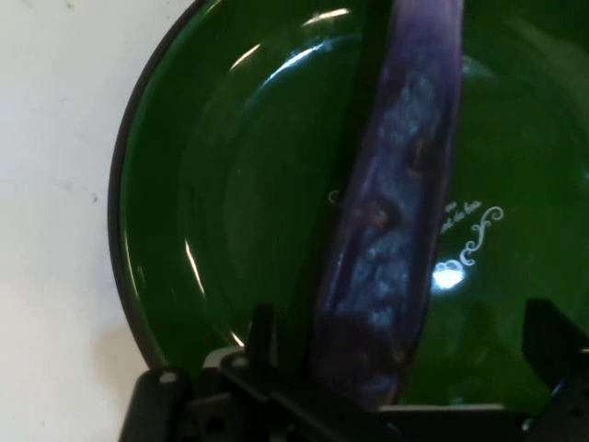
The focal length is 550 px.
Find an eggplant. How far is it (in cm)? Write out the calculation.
Location: (391, 239)
Opposite edges: (348, 186), (442, 211)
Size in the image = sqrt((442 - 348)^2 + (211 - 186)^2) = 97 px
Physical size: about 3.4 cm
Distance = focal length * physical size / size in the image = 550 * 3.4 / 97 = 19.3 cm
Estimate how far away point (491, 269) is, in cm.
22.4
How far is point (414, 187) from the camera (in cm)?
19.3
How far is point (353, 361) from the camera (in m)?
0.187
